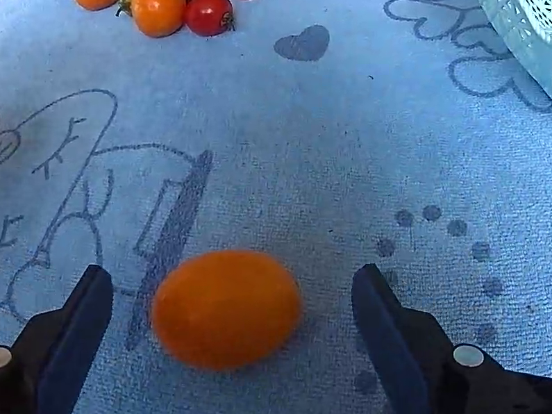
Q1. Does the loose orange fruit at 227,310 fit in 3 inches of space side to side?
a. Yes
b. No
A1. a

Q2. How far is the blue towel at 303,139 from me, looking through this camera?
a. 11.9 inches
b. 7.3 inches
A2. b

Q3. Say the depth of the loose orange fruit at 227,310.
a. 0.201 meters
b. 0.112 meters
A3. b

